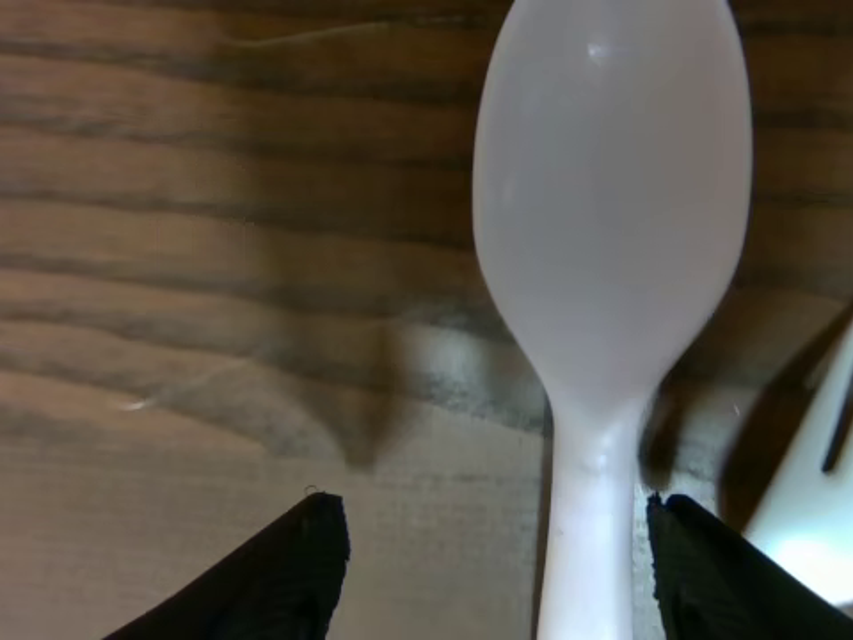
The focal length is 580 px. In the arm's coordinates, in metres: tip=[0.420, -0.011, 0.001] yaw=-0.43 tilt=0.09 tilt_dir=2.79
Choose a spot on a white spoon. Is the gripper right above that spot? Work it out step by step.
White spoon: at (615, 132)
Going straight down, the gripper lands at: (489, 488)
Error right in the image ≈ 0.014 m
Error up in the image ≈ 0.063 m
Image right, in the arm's axes = (cos(yaw), sin(yaw)) = (cos(-0.43), sin(-0.43)) = (0.909, -0.417)
Image up, in the arm's axes = (-sin(yaw), cos(yaw)) = (0.417, 0.909)
Move = error right * image right + error up * image up = 0.014 * (0.909, -0.417) + 0.063 * (0.417, 0.909) = (0.039, 0.051) m
New position = tip + move = (0.420, -0.011) + (0.039, 0.051) = (0.459, 0.040) m
Length of the move = sqrt(0.039^2 + 0.051^2) = 0.064 m
Lined up (within 0.02 m)? 0.064 >= 0.02, so no
